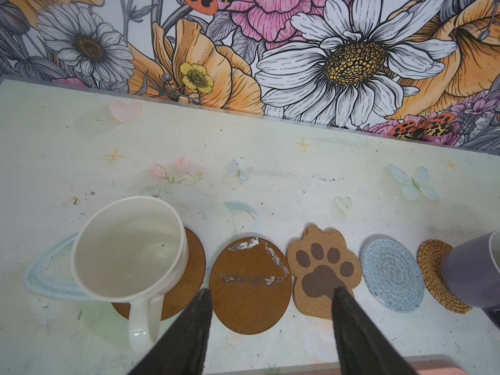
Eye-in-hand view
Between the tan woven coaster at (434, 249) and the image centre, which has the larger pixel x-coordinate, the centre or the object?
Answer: the object
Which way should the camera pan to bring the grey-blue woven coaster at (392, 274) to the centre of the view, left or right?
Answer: right
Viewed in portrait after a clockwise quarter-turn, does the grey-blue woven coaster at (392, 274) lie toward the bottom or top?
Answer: bottom
